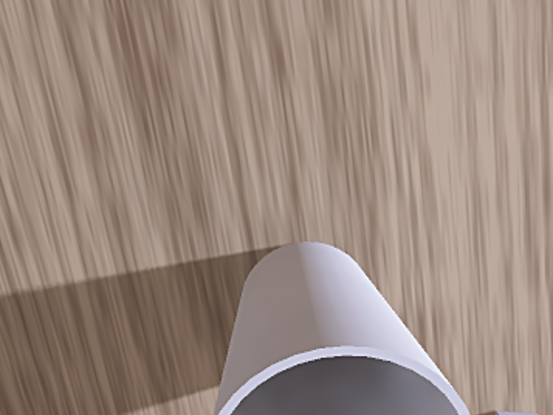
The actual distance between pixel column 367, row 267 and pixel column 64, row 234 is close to 13.4 centimeters.
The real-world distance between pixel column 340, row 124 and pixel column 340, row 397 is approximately 11.4 centimeters.
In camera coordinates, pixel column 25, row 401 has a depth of 32.9 centimeters.
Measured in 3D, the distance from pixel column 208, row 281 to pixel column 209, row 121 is 7.2 centimeters.
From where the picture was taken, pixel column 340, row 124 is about 29.5 centimeters away.
